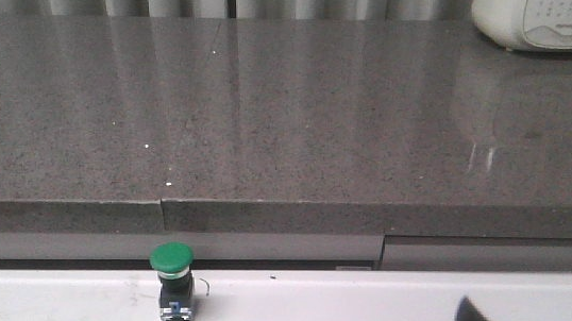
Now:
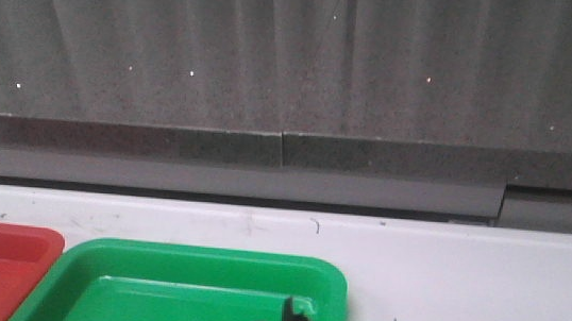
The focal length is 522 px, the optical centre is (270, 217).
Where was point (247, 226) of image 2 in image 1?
[132, 297]
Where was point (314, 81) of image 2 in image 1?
[193, 132]
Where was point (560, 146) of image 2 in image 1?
[429, 197]
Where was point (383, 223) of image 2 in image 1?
[273, 277]
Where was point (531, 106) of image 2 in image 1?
[401, 152]
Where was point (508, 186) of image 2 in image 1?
[386, 235]
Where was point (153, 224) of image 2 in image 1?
[26, 305]
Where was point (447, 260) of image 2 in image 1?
[335, 316]
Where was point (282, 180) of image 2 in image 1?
[166, 243]
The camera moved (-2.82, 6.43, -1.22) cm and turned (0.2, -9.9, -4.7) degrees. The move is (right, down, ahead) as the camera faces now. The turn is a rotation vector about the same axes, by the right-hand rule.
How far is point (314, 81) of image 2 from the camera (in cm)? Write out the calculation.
Same point in image 1: (193, 132)
Lens distortion: small
Without the rotation = (193, 132) rotated by (-0.2, 9.9, 4.7) degrees = (291, 132)
Parallax in y = 132 − 81 = 51 px
Pixels from centre = 132 − 217 = -85 px
Depth = (focal length × move down − pixels from centre × move ahead) / parallax = (522 × 6.43 − (-85) × (-1.22)) / 51 = (3356.46 − 103.7) / 51 = 3252.76 / 51 = 63.8 cm
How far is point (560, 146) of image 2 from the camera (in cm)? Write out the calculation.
Same point in image 1: (429, 197)
Lens distortion: small
Without the rotation = (429, 197) rotated by (-0.2, 9.9, 4.7) degrees = (535, 215)
Parallax in y = 215 − 146 = 69 px
Pixels from centre = 215 − 217 = -2 px
Depth = (focal length × move down − pixels from centre × move ahead) / parallax = (522 × 6.43 − (-2) × (-1.22)) / 69 = (3356.46 − 2.44) / 69 = 3354.02 / 69 = 48.6 cm
